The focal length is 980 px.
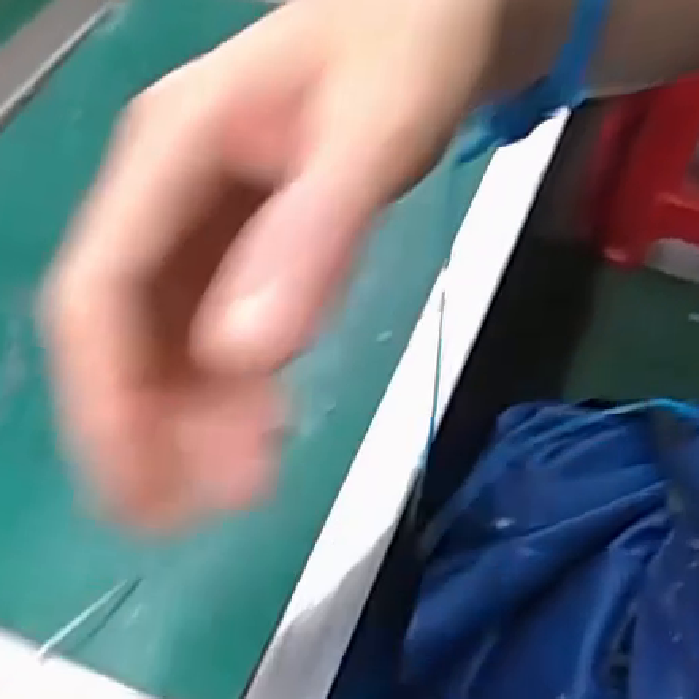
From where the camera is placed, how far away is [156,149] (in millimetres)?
195

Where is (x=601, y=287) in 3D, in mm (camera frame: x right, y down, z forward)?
(391, -96, 1571)

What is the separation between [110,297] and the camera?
7.54 inches

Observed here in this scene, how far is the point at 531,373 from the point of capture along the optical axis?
1501 mm

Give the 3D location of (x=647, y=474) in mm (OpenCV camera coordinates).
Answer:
(144, 61, 487)

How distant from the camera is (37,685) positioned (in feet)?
1.031

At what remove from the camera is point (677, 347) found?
153.0 centimetres

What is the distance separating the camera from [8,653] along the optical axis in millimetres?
323

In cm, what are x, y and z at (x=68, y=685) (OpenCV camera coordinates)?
(-9.3, 11.1, 31.7)

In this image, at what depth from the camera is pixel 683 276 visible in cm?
157.5

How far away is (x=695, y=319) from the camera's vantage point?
60.58 inches

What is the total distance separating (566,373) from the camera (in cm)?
151.1
